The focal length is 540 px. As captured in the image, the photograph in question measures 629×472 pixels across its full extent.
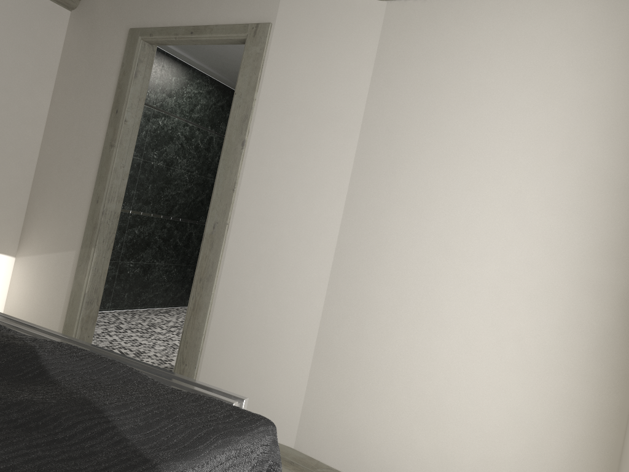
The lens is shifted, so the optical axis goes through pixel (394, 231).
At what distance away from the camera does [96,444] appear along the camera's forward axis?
40.8 inches

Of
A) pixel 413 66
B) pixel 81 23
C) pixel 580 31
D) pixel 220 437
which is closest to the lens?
pixel 220 437

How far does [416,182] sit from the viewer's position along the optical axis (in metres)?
2.94

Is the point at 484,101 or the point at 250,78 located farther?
the point at 250,78

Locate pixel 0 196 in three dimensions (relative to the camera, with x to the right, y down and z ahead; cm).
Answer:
(-322, -29, 439)

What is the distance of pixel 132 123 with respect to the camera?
4.14 metres

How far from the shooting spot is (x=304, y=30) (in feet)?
11.0

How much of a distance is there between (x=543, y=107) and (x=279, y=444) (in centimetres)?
238

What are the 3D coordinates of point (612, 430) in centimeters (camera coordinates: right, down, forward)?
(94, 86, 233)

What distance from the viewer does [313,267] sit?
3.19m

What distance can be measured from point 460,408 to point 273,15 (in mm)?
2641

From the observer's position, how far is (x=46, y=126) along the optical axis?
15.1 ft

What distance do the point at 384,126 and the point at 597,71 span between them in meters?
1.17

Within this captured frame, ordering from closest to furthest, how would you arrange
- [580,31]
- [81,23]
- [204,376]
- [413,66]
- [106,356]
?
1. [106,356]
2. [580,31]
3. [413,66]
4. [204,376]
5. [81,23]

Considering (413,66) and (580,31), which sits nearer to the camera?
(580,31)

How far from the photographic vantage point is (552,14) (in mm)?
2686

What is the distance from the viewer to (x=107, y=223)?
4101 mm

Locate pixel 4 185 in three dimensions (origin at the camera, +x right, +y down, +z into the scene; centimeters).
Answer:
(-320, -38, 440)

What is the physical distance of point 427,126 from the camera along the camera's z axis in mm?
2953

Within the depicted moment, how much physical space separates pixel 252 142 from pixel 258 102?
259 millimetres

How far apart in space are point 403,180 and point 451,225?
395 millimetres

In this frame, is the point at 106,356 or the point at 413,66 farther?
the point at 413,66

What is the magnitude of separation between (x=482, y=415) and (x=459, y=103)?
1.60 m
